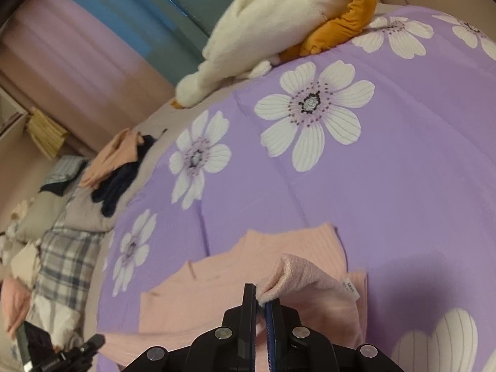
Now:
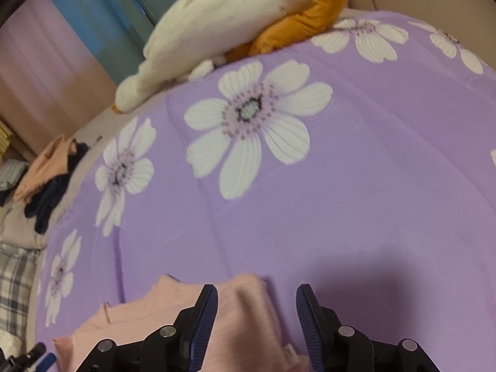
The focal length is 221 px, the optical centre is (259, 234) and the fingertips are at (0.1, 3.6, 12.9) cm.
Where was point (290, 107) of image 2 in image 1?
[343, 101]
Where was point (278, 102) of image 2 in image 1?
[333, 96]
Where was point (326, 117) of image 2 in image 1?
[372, 108]
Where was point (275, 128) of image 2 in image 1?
[333, 117]
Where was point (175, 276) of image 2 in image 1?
[259, 229]
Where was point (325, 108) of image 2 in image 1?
[370, 101]
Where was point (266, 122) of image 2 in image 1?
[325, 113]
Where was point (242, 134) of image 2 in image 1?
[307, 123]
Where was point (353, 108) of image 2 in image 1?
[392, 100]
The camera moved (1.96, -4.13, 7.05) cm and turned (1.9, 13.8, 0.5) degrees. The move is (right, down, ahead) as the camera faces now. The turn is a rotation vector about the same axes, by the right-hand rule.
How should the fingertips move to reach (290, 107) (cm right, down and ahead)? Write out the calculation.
In image 1: (343, 101)
Lens distortion: too large to triangulate
Estimated depth ≈ 25.4 cm
Right of the camera ≈ 4.2 cm
Down from the camera ≈ -16.7 cm
From the fingertips = (right, down, depth) - fingertips = (4.2, -16.7, 25.4) - (0.1, 3.6, 12.9) = (4.1, -20.3, 12.5) cm
If I closed now, would that point be between the fingertips? no
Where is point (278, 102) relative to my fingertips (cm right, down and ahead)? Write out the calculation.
In image 1: (333, 96)
Lens distortion: too large to triangulate
Estimated depth ≈ 26.4 cm
Right of the camera ≈ 2.7 cm
Down from the camera ≈ -18.2 cm
From the fingertips = (right, down, depth) - fingertips = (2.7, -18.2, 26.4) - (0.1, 3.6, 12.9) = (2.6, -21.8, 13.5) cm
If I closed now, would that point be between the fingertips? no
